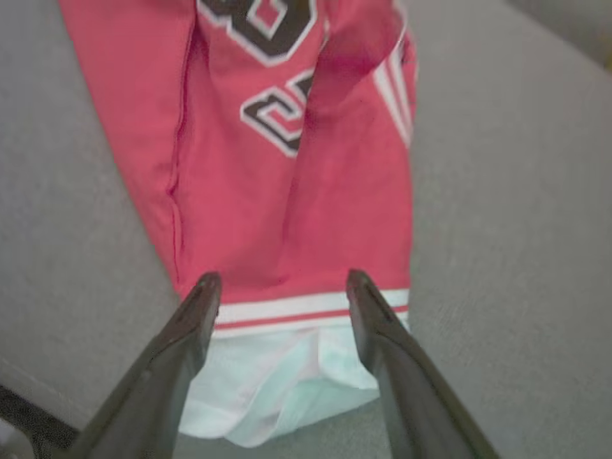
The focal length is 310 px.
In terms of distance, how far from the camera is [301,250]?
0.554ft

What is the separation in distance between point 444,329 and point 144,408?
0.604 ft

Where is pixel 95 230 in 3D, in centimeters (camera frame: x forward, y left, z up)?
(16.9, 12.0, 0.0)

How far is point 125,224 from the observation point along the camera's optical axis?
0.567 feet

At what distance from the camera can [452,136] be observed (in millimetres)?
235

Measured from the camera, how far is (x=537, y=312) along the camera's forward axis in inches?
8.47

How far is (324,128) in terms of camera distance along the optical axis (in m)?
0.190

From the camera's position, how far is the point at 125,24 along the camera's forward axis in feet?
0.596

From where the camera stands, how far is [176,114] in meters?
0.177

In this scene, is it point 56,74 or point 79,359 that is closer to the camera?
point 79,359

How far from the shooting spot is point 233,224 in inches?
6.55

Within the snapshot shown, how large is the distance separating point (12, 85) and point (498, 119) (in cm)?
33.1

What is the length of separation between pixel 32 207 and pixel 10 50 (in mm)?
106

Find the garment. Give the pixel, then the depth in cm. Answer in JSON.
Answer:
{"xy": [252, 210], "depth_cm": 16.5}

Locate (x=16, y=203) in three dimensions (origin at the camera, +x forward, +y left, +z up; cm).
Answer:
(16.5, 16.6, 1.6)

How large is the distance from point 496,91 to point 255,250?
0.231 metres

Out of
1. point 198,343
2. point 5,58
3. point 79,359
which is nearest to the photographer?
point 198,343

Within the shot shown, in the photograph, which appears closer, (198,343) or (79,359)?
(198,343)
